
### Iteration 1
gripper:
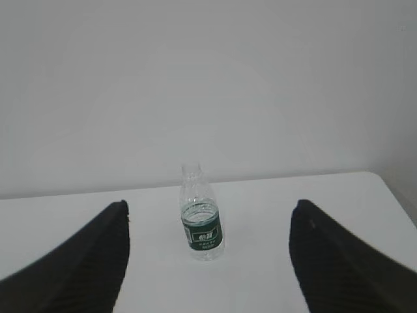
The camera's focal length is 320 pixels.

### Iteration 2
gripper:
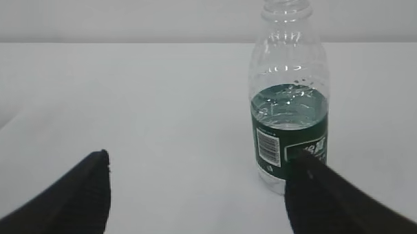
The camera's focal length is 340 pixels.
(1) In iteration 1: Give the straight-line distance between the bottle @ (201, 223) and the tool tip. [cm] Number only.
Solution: 39.5
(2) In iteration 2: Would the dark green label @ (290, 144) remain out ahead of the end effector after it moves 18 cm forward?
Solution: no
